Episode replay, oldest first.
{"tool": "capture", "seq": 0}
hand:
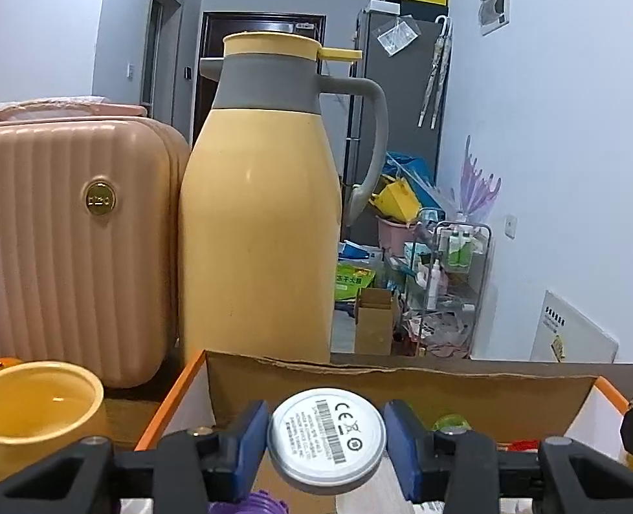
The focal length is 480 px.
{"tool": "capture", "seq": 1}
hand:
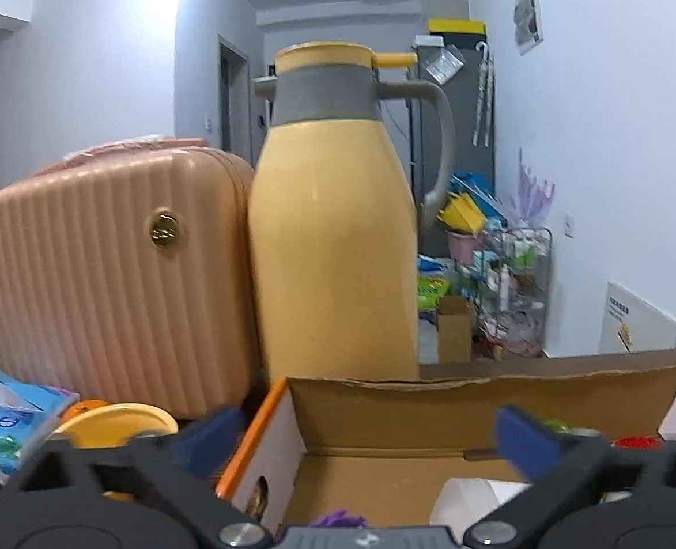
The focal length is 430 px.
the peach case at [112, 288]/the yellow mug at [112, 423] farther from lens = The peach case
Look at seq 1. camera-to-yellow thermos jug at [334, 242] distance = 30.5cm
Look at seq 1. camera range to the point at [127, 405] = 25.1cm
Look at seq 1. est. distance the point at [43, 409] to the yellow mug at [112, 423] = 9.7cm
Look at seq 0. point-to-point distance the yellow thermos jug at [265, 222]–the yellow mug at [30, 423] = 22.6cm
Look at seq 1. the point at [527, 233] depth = 178.0cm
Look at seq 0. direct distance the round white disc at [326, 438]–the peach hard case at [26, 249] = 32.5cm
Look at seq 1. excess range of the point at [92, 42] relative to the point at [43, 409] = 194.6cm
